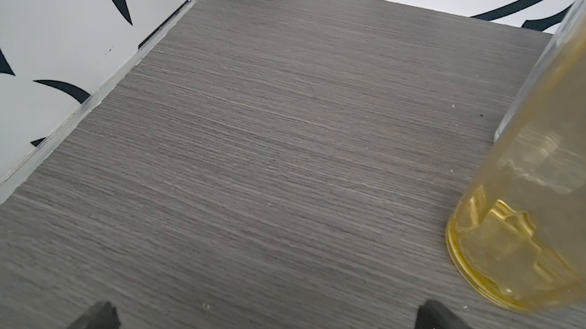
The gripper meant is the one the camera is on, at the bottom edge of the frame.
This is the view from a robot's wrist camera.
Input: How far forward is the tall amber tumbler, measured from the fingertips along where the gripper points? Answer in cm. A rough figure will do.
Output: Around 3 centimeters forward.
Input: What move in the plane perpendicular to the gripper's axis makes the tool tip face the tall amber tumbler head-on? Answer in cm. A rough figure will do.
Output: Move 12 centimeters to the right and 1 centimeter up.
